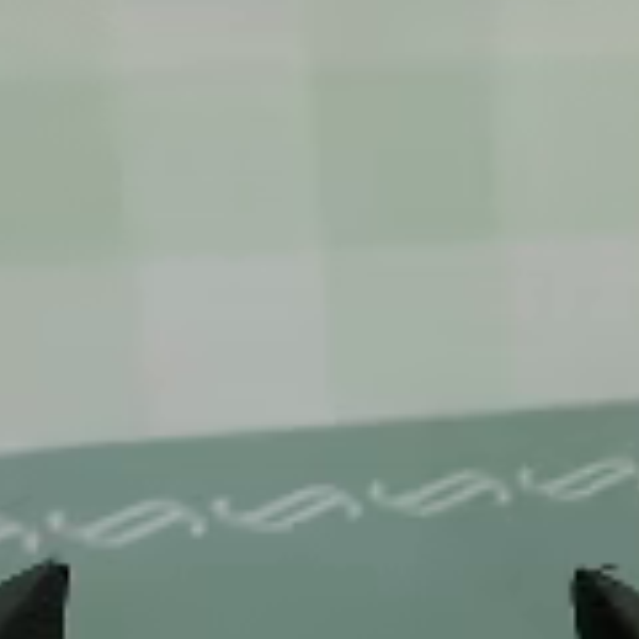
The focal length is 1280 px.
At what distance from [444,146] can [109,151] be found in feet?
0.231

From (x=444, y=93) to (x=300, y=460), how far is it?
0.277 feet

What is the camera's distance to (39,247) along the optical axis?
0.261 m

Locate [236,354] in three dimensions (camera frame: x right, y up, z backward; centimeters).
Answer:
(-1.8, -0.7, -27.3)

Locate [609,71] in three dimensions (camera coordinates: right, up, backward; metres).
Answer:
(0.063, 0.053, -0.280)

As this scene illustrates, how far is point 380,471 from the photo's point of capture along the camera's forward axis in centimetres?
28.5

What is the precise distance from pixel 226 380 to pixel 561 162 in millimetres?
87

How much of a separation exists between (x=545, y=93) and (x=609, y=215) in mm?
31

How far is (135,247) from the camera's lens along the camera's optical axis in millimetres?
265

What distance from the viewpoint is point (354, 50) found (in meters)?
0.268

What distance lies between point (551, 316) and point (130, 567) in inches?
4.27

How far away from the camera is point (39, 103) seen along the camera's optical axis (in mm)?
257

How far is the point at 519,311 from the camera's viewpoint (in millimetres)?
286

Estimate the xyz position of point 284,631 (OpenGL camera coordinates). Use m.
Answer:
(-0.008, -0.070, -0.285)

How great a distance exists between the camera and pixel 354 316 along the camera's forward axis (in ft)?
0.910

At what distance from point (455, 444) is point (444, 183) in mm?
58

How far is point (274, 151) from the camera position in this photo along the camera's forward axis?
26.8cm

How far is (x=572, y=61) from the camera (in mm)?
278
